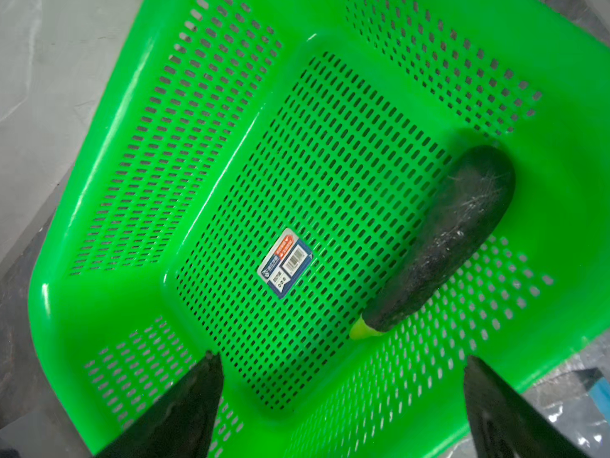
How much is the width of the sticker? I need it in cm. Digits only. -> 3.6
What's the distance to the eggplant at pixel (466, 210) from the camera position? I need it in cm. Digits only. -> 16.5
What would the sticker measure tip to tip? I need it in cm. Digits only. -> 5.2
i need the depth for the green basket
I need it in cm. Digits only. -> 22.8
